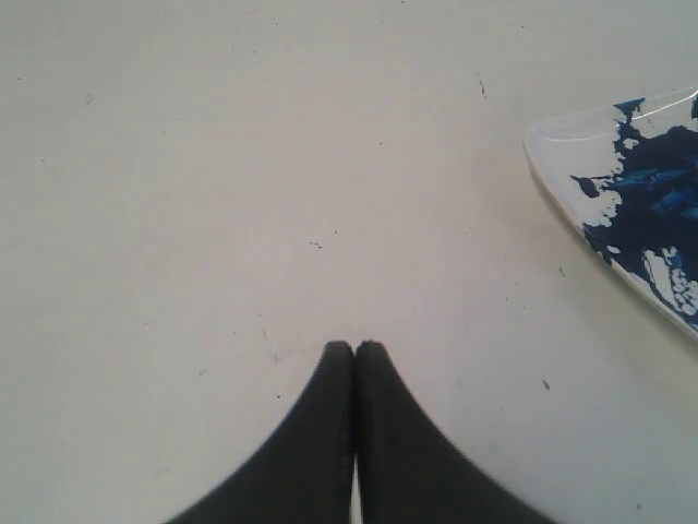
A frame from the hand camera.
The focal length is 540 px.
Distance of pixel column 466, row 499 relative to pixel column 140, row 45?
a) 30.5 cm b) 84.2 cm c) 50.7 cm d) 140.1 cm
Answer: c)
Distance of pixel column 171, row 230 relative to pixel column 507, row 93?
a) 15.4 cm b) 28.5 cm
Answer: b)
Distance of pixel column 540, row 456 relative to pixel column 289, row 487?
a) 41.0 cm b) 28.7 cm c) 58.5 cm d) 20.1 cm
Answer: d)
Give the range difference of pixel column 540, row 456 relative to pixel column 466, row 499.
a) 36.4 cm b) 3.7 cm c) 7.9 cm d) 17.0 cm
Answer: d)
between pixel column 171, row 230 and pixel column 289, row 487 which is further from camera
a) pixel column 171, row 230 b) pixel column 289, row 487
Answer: a)
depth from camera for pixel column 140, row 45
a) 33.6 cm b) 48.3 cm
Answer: b)
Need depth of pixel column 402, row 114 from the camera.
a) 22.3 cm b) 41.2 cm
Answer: b)
